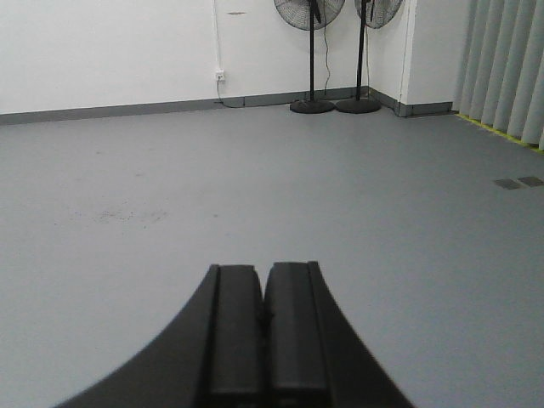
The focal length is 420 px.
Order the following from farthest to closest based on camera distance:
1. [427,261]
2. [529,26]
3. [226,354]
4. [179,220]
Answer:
1. [529,26]
2. [179,220]
3. [427,261]
4. [226,354]

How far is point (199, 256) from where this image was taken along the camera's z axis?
1.745 meters

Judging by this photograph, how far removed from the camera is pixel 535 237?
1.762 metres

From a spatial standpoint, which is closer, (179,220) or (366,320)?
(366,320)

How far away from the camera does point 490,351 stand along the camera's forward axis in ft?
4.074

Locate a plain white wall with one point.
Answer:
(102, 52)

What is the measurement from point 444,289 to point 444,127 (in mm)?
1897

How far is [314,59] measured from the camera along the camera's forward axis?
3802 millimetres

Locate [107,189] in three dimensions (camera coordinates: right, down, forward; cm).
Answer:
(-87.1, 2.1, 239.1)

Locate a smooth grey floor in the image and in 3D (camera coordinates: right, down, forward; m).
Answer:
[256, 170], at (-0.032, -0.096, 2.540)

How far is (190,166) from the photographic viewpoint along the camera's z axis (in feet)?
8.727

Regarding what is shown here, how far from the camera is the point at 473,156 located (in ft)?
8.418

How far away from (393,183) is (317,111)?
4.889ft

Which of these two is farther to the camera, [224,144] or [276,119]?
[276,119]

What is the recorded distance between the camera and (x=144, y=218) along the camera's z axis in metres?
2.071

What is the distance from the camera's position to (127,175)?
2562 millimetres

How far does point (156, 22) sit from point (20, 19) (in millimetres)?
1066

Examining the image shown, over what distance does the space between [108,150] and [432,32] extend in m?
2.495

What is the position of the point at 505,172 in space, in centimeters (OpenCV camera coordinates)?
(135.2, -7.9, 235.1)
